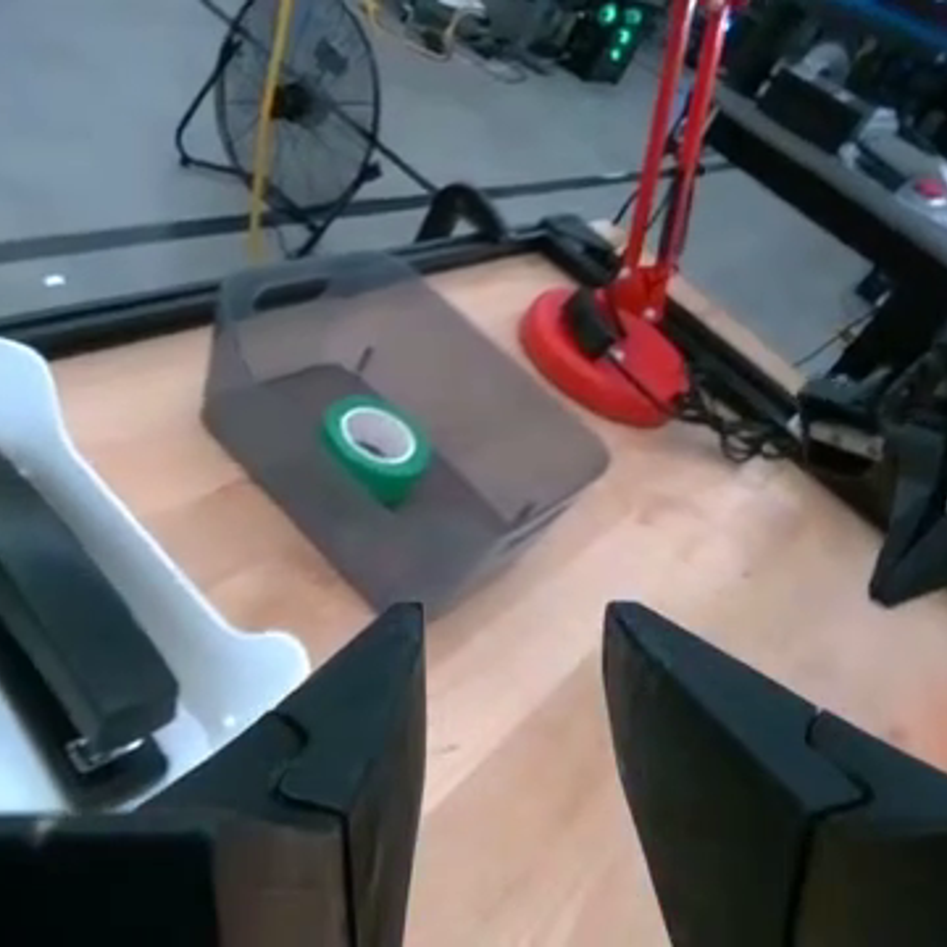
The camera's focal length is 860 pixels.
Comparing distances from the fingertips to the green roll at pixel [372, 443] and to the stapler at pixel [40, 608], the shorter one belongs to the stapler.
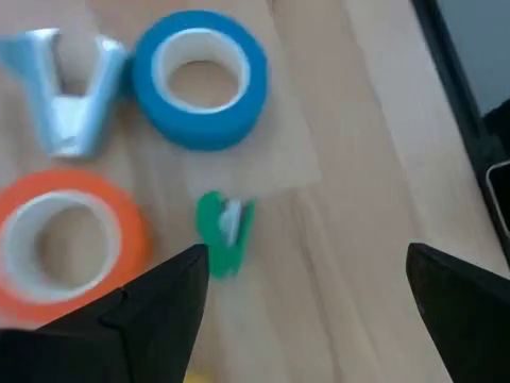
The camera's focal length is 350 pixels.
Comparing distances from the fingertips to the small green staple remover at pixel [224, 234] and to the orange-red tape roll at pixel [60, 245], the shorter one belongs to the small green staple remover.
